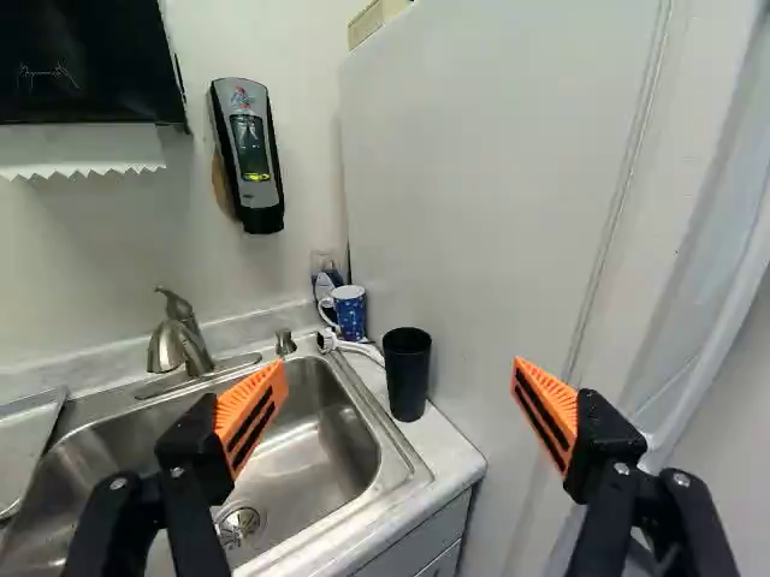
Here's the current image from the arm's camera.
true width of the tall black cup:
3 inches.
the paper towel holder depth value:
13 inches.
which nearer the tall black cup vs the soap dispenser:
The tall black cup.
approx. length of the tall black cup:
7 inches.
